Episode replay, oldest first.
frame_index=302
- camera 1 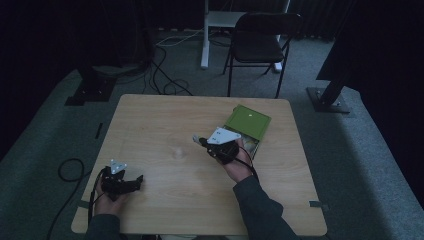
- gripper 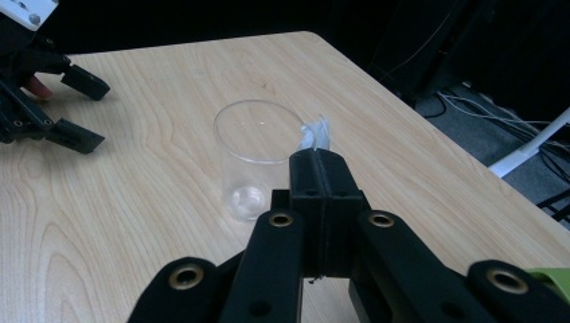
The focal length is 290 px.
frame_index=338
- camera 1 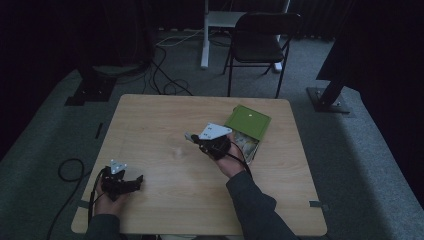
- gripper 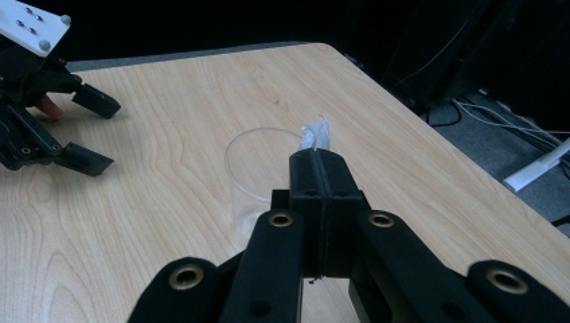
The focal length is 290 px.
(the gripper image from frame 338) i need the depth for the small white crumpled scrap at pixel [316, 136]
144 mm
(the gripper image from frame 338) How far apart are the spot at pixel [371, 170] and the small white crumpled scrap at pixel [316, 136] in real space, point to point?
233 mm
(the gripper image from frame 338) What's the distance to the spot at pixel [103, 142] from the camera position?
309 mm
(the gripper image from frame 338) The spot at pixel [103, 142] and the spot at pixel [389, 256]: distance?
330 mm
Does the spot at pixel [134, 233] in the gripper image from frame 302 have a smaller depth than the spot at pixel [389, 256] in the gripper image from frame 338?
no
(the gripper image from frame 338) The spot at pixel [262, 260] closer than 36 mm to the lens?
no
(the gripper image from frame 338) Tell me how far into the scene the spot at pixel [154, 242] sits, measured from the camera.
245 mm
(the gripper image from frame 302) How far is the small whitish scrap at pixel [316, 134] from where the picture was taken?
144 mm
